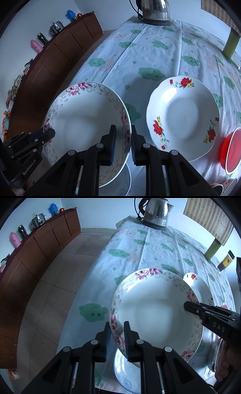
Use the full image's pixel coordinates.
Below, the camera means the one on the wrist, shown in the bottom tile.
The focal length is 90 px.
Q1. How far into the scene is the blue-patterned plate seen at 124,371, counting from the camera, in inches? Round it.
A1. About 6 in from the camera.

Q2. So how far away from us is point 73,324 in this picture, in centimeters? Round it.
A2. It's roughly 19 cm from the lens.

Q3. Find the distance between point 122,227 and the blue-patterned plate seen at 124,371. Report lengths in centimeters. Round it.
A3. 57 cm or so.

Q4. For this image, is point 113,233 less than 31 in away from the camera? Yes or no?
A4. No

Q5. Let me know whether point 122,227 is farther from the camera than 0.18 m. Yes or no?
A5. Yes

